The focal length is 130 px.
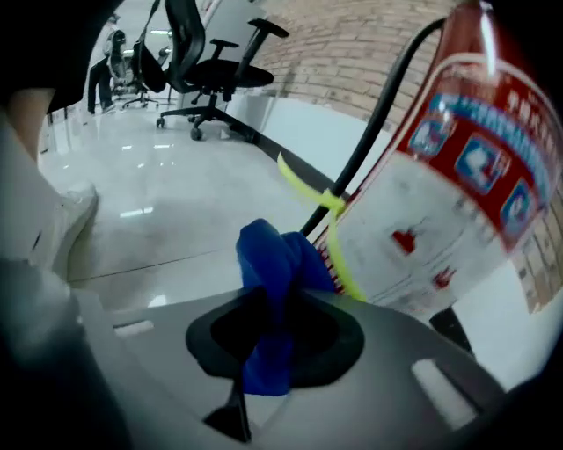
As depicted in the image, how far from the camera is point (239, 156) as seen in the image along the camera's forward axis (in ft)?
1.831

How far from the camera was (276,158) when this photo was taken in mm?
674

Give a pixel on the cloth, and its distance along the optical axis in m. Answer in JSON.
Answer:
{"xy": [274, 269], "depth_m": 0.097}

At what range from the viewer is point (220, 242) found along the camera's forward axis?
0.223 metres

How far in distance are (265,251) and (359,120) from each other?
22.49 inches

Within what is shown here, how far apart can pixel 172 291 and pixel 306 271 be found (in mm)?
173

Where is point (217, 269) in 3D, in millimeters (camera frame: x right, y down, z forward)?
(-95, 73, 186)

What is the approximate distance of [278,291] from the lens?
0.094m

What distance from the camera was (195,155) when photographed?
428 millimetres

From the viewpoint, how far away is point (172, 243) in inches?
7.11

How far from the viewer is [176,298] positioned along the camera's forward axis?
132 millimetres

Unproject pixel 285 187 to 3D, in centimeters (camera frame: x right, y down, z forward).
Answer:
(2.1, -12.7, 48.7)

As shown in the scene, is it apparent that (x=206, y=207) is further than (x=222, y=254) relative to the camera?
Yes

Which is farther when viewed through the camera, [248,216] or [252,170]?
[252,170]

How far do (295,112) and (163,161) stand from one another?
629 mm

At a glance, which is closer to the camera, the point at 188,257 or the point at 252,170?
the point at 188,257

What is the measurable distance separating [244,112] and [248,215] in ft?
3.482

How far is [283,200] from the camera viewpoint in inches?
16.17
